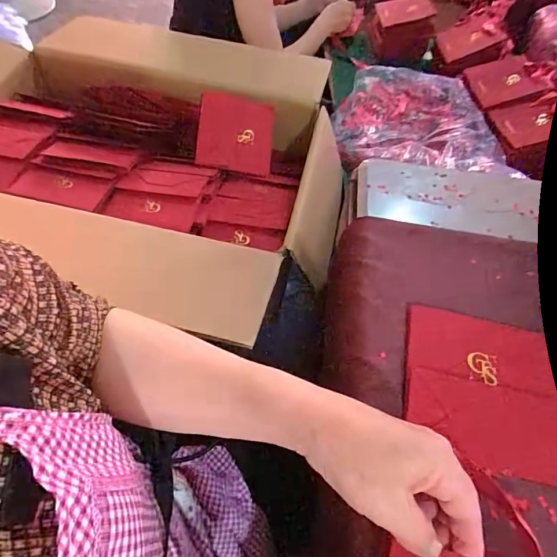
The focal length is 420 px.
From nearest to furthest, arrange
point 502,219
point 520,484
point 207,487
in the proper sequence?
point 520,484 < point 207,487 < point 502,219

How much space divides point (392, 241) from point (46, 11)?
2.633m

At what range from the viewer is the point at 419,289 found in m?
0.433

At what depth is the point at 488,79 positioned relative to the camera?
3.081ft

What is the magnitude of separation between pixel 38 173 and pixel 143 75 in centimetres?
31.4

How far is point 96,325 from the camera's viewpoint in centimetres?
30.8

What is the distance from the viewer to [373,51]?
1169mm

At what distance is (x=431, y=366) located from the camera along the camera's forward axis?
0.381 metres

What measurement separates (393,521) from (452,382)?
0.173m

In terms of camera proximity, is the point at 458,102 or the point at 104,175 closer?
the point at 104,175

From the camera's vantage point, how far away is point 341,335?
0.418 meters

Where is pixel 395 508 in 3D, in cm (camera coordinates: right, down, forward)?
(6.6, 12.9, 23.5)

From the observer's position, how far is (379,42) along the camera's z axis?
1141mm

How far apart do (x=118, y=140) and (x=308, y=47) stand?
68.2 centimetres

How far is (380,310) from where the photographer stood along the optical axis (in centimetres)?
42.5

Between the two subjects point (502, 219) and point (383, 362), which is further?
point (502, 219)

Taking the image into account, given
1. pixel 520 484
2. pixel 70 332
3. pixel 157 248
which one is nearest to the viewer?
pixel 70 332

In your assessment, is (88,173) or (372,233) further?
(88,173)

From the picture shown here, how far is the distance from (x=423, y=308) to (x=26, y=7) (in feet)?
9.006

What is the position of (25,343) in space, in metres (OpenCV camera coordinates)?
(-0.127, 0.033, 0.209)

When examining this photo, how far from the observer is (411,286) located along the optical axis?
1.425ft

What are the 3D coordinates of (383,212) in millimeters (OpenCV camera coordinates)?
(125, -79, 500)

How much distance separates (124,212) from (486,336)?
542 mm
